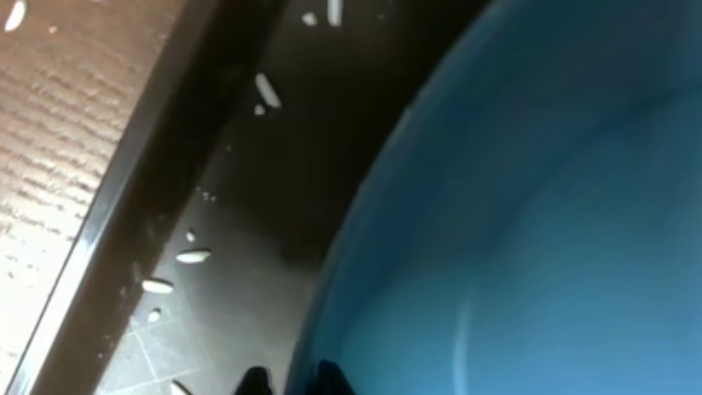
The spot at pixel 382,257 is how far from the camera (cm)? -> 11.5 cm.
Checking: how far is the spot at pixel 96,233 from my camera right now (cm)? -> 11.2 cm.
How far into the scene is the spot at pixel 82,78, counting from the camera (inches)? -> 4.2 in.
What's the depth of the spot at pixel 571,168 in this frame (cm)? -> 12.1 cm.
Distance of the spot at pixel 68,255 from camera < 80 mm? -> No.
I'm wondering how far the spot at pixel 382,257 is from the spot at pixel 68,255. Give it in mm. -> 66 mm.
